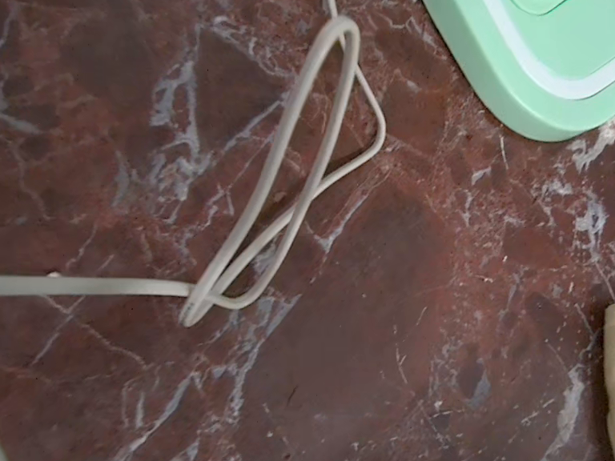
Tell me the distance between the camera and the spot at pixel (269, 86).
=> ~24.1 cm.
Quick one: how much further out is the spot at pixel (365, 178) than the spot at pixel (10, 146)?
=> ~4.3 cm.
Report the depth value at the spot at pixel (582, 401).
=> ~27.5 cm.
